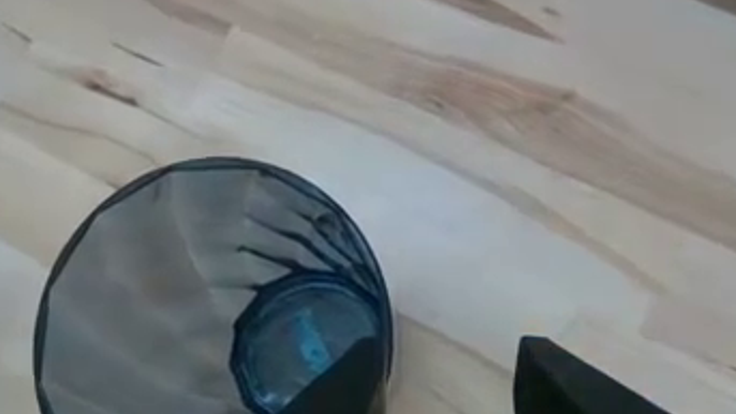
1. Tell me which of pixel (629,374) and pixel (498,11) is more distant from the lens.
pixel (498,11)
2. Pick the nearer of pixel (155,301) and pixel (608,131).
pixel (155,301)
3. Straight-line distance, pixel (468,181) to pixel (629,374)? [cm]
roughly 9.7 centimetres
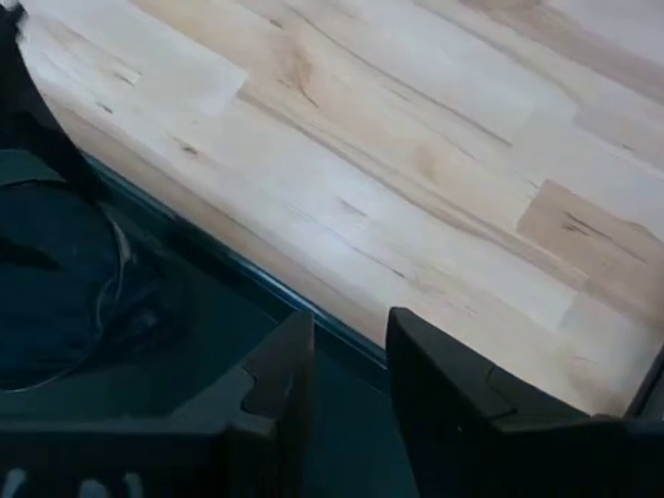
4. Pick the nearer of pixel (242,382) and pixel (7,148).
pixel (242,382)
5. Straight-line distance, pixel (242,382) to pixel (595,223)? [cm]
roughly 29.9 centimetres
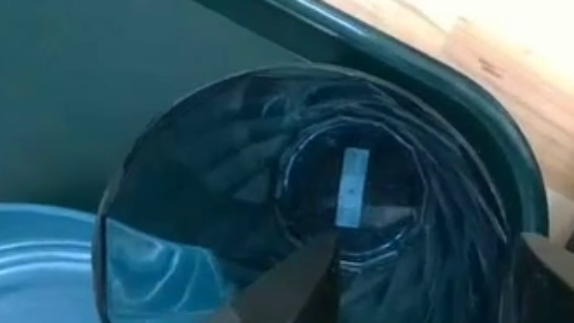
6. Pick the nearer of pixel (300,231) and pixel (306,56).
pixel (300,231)
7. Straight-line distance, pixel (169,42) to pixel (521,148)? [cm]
roughly 14.6 centimetres
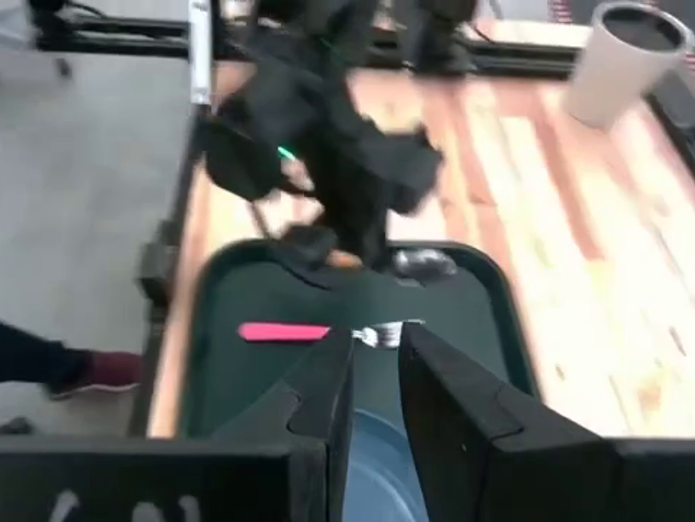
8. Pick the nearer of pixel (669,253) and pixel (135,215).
pixel (669,253)
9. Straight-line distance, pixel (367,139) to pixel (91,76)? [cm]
roughly 211.3 centimetres
